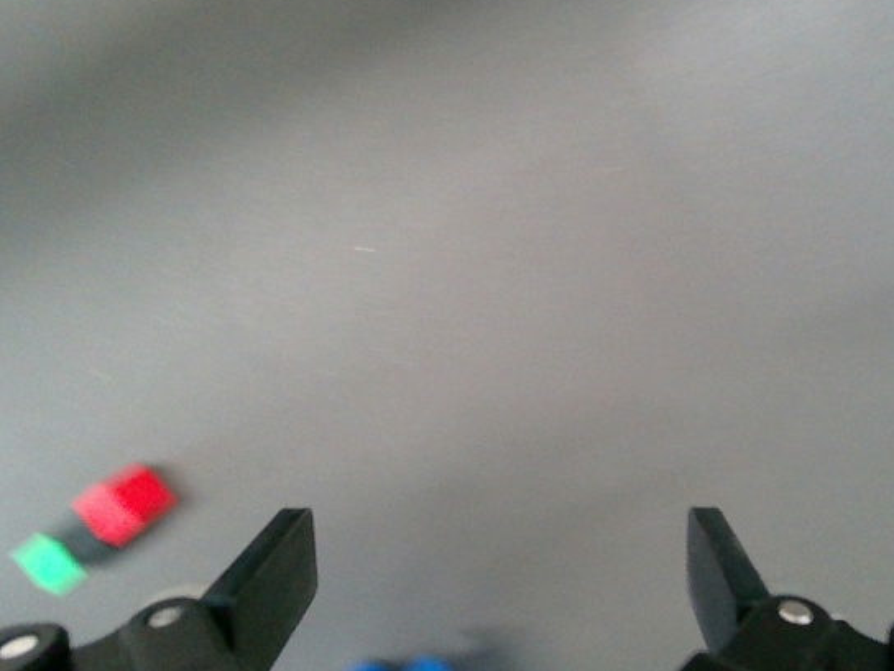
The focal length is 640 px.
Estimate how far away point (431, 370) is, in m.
0.436
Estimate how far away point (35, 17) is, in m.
0.435
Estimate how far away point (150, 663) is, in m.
0.092
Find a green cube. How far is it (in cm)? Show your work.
Position in the image: (41, 558)
Endpoints: (33, 580), (64, 549)
Size in pixels = √((64 − 33)² + (580 − 549)²) = 44 px
Actual size ≈ 3.4 cm
Distance = focal length × actual size / size in pixels = 640 × 3.4 / 44 = 49.5 cm
